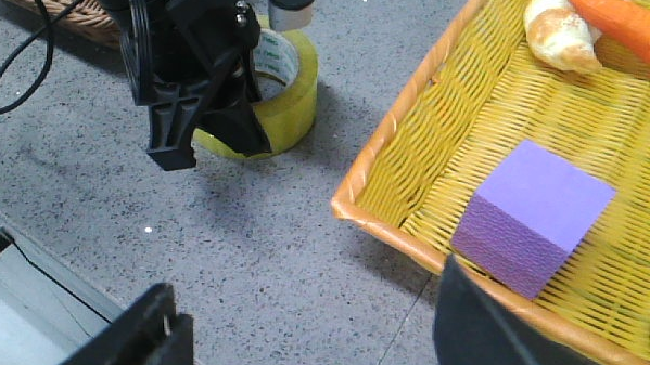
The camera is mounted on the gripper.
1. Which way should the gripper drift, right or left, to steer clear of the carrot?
left
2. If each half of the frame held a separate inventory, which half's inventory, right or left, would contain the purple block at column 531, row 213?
right
